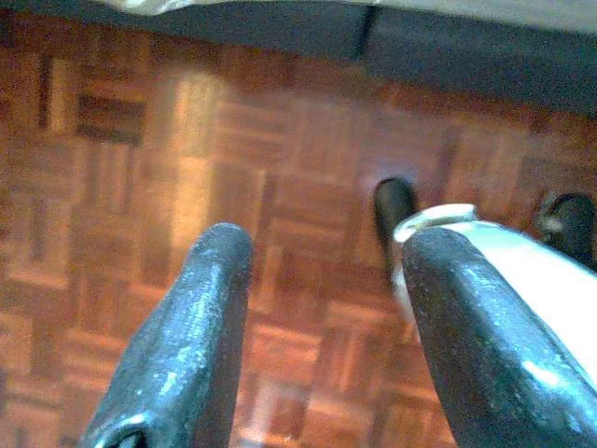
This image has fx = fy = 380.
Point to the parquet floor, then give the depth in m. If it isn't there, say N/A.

(x=140, y=139), 0.660 m

